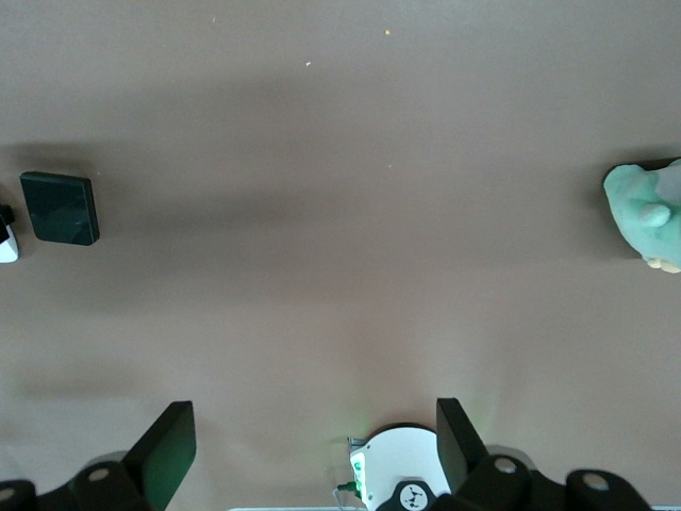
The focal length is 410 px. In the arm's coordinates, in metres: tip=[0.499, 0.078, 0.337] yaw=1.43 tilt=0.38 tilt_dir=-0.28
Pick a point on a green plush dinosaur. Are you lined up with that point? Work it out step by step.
Green plush dinosaur: pixel (644, 197)
Going straight down, the gripper lands at: (346, 167)
Gap right in the image ≈ 0.296 m
Gap up in the image ≈ -0.010 m
Image right, in the arm's axes = (cos(yaw), sin(yaw)) = (cos(1.43), sin(1.43)) = (0.140, 0.990)
Image up, in the arm's axes = (-sin(yaw), cos(yaw)) = (-0.990, 0.140)
Move = gap right × image right + gap up × image up = 0.296 × (0.140, 0.990) + (-0.010) × (-0.990, 0.140) = (0.051, 0.292) m
Goal = tip + move = (0.499, 0.078) + (0.051, 0.292) = (0.550, 0.370) m
Length of the move = √(0.051² + 0.292²) = 0.296 m
Lined up (within 0.02 m)? 0.296 ≥ 0.02, so no
